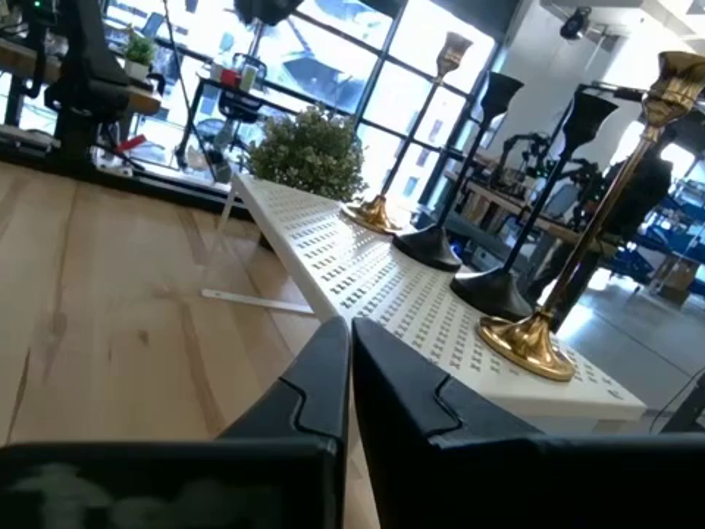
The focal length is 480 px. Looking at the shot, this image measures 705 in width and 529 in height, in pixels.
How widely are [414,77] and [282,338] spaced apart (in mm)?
3713

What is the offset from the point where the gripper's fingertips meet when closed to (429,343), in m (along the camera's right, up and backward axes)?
(0.041, -0.025, -0.165)

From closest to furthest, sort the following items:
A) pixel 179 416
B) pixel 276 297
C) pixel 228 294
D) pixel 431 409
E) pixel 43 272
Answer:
pixel 431 409 < pixel 179 416 < pixel 43 272 < pixel 228 294 < pixel 276 297

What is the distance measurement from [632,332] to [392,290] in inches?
150.84

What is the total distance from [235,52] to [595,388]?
3556 millimetres

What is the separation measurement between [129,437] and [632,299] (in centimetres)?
418.2

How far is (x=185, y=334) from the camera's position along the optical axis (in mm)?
417

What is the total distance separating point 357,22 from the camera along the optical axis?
3534mm

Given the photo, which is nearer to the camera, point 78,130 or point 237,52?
point 78,130

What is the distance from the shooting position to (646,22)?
346.3 cm

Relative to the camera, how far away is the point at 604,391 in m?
0.317

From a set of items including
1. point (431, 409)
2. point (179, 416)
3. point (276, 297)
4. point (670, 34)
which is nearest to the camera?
point (431, 409)

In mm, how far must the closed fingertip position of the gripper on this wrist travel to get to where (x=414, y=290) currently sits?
247

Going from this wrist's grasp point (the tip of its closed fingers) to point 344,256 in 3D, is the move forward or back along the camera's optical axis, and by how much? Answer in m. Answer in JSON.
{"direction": "forward", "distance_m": 0.248}

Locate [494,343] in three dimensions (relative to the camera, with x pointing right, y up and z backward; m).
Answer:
(0.089, -0.050, -0.312)

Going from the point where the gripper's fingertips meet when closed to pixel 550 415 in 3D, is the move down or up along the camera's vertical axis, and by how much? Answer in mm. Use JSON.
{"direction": "down", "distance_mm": 65}

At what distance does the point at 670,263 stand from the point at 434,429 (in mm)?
4305

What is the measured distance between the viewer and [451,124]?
156.18 inches

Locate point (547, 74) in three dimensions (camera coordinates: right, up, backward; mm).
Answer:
(1467, 1443, -3757)

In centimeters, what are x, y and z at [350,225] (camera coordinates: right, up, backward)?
(-0.3, 3.7, -45.5)

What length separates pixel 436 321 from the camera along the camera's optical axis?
313 millimetres

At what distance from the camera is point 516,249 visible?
1.267 ft

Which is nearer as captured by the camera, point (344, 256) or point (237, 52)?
point (344, 256)

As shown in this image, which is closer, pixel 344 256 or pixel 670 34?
pixel 344 256

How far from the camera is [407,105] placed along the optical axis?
3.885 m

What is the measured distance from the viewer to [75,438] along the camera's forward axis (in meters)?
0.274

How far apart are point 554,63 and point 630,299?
187.3 cm
